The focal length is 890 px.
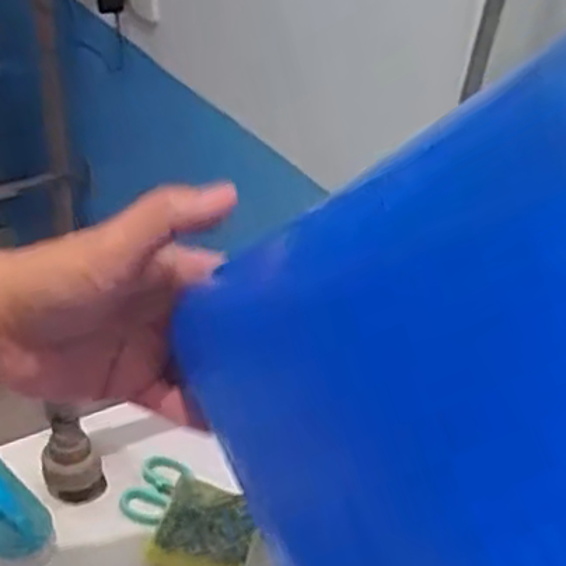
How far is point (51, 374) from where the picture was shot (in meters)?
0.417

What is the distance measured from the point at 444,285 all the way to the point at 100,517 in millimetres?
457

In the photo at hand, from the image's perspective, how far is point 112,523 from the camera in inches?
25.70

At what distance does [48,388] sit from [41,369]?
14 mm

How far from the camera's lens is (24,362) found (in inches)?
15.95

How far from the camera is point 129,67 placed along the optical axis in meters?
1.514

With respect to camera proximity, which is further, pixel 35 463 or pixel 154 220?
pixel 35 463

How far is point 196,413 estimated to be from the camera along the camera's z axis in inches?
17.78

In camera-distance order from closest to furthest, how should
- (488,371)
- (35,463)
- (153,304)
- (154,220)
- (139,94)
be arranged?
(488,371) < (154,220) < (153,304) < (35,463) < (139,94)

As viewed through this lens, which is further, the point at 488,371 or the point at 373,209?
the point at 488,371

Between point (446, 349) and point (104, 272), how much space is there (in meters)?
0.155

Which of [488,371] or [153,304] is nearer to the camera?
[488,371]

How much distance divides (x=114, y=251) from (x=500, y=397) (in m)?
0.171

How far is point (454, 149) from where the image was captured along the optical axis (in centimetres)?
23.5

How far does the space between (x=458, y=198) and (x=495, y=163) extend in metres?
0.018

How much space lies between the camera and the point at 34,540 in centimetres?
61.4

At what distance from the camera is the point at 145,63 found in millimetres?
1495

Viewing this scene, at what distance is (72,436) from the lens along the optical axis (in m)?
0.644

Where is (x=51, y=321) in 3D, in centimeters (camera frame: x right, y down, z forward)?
(-10.4, 1.7, 39.3)

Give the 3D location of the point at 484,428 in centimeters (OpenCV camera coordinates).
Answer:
(7.3, 5.3, 32.5)

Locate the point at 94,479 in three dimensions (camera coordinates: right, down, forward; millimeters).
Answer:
(-147, 153, 669)

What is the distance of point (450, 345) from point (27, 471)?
1.625 ft

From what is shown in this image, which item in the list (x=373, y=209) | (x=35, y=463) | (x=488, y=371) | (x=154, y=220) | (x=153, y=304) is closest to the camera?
(x=373, y=209)
